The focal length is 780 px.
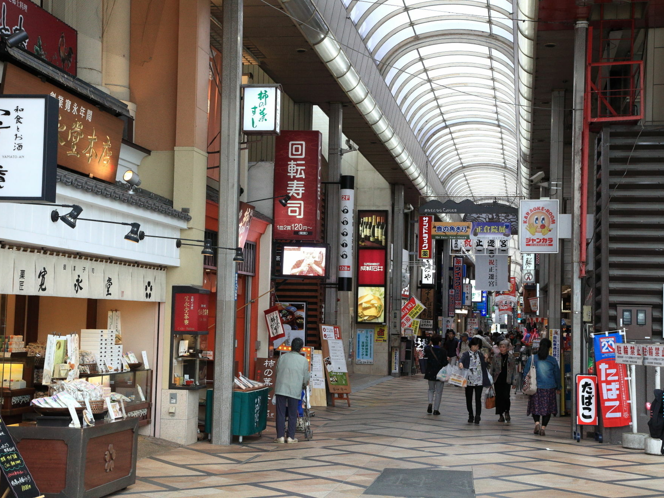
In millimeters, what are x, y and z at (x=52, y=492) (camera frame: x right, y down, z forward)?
(-2047, 1784, 5730)

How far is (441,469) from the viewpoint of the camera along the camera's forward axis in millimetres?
7823

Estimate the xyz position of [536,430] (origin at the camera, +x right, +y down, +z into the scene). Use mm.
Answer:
(2837, 2521, 10923)

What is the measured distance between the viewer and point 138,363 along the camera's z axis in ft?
29.7

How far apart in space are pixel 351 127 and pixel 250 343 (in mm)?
6079

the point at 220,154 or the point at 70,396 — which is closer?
the point at 70,396

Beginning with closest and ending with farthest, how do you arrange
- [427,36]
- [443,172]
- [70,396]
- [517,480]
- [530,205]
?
[70,396] → [517,480] → [530,205] → [427,36] → [443,172]

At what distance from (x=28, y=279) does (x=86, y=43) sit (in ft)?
12.7

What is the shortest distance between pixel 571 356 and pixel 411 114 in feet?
43.6

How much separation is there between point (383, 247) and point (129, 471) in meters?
17.0

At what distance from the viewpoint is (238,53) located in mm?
9540

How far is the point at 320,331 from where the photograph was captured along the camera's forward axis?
14.2 meters

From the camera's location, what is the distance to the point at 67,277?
720 centimetres

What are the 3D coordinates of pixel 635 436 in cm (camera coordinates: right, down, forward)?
(368, 227, 953)

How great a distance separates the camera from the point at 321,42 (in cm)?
1205

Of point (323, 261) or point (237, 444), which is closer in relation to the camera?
point (237, 444)

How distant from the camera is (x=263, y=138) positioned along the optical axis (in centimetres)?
1559

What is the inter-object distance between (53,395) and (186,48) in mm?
5005

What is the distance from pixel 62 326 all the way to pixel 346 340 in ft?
37.0

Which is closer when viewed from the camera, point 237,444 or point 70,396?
point 70,396

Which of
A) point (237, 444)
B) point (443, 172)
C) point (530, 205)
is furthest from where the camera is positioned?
point (443, 172)

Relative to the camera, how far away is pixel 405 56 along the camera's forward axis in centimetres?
1931

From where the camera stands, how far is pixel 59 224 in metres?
6.86
